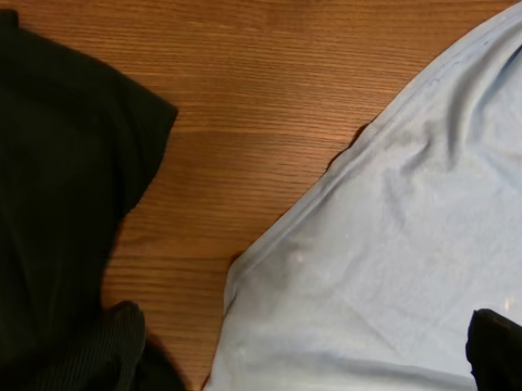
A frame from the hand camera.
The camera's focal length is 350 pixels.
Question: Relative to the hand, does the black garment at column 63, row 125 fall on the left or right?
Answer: left

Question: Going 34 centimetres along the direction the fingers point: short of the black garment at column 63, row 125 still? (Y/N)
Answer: N

